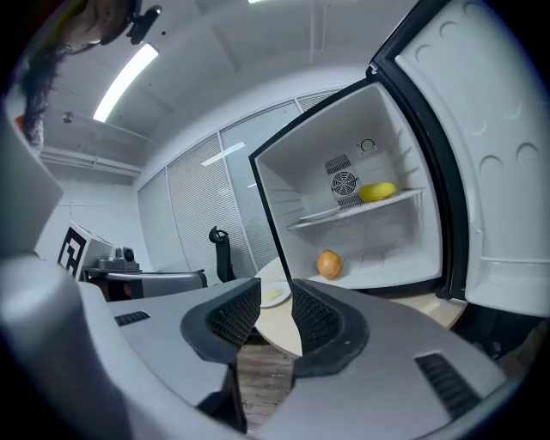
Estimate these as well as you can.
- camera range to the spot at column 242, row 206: 1.46 m
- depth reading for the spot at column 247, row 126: 1.43 m
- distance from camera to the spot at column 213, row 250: 1.56 m
